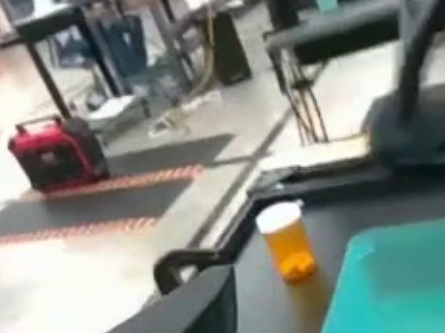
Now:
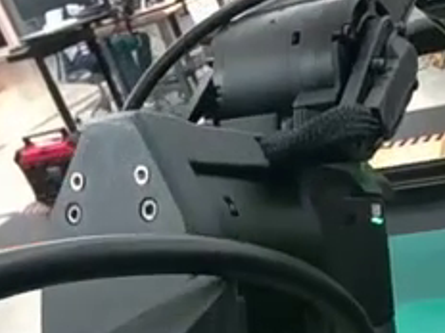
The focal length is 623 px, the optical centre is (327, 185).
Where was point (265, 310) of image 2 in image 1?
moved
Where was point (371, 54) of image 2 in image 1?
moved
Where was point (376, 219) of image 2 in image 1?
moved
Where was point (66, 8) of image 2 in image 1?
out of view
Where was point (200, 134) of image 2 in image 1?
moved
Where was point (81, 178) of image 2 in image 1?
moved
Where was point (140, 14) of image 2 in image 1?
out of view
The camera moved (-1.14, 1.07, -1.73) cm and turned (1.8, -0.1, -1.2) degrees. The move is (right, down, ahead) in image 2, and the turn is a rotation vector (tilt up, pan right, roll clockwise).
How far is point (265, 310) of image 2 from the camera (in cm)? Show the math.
In image 1: it moved, so can't triangulate
Depth ≈ 16.8 cm
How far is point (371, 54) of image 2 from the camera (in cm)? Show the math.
In image 1: it moved, so can't triangulate
Depth ≈ 21.5 cm
